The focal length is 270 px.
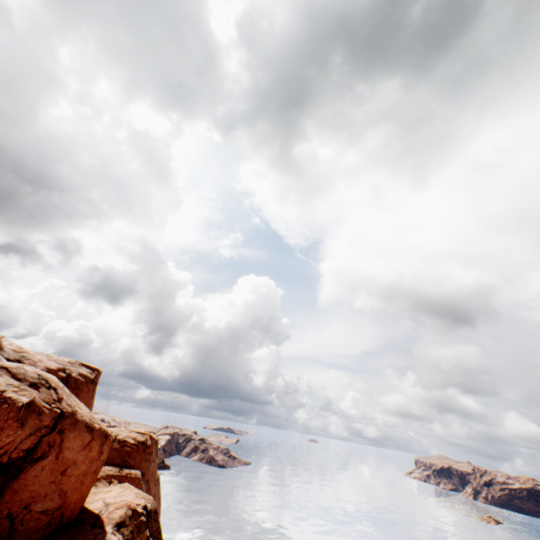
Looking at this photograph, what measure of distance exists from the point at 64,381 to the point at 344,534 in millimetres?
83137

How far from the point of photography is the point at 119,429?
4794cm

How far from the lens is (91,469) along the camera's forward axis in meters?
27.1

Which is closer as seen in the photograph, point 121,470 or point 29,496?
point 29,496

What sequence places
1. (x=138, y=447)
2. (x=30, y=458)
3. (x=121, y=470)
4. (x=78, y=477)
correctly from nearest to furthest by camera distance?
(x=30, y=458) < (x=78, y=477) < (x=121, y=470) < (x=138, y=447)

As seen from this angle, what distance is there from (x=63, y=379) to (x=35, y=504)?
40.7 feet

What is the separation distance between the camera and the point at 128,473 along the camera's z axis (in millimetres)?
40375

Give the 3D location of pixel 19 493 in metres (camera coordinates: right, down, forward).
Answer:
(-20.28, 18.09, 21.89)

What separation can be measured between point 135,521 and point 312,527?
69.7 m

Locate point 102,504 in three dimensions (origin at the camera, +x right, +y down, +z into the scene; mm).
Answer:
(-17311, 24200, 27906)

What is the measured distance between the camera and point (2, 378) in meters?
22.8

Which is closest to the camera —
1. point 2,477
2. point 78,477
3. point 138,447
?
point 2,477

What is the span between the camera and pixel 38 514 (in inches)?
894

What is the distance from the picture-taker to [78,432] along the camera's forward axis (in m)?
26.5

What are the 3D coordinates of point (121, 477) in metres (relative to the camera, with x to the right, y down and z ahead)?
(-21.47, 30.16, 39.16)

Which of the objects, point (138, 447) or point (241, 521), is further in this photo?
point (241, 521)

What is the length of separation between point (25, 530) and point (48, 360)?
16326mm

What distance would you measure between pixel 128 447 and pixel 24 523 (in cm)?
2355

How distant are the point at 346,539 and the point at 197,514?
38.8m

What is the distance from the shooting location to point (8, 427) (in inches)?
806

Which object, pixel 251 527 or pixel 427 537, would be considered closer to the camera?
pixel 251 527

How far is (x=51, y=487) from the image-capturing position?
934 inches

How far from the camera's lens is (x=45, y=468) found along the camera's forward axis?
23.6 m
